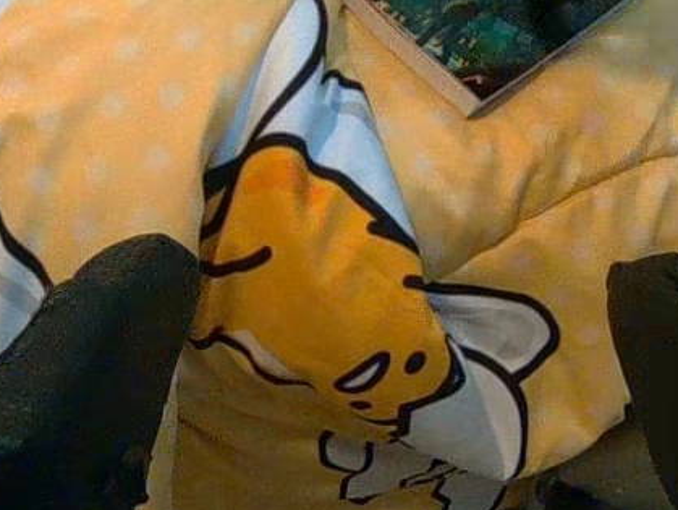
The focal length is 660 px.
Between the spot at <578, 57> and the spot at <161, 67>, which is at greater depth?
the spot at <578, 57>
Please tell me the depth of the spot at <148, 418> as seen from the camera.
~8.6 centimeters
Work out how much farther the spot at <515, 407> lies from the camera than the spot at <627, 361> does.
~24.6 centimeters
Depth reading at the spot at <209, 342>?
~31.0 centimeters
